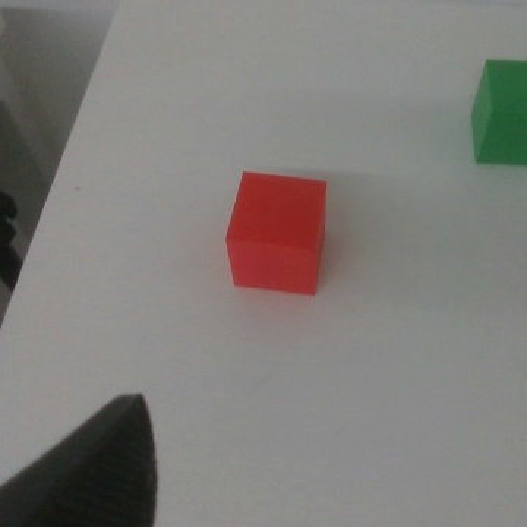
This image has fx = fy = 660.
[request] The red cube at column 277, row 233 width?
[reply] approx. 53 millimetres
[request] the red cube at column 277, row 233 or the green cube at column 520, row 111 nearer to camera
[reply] the red cube
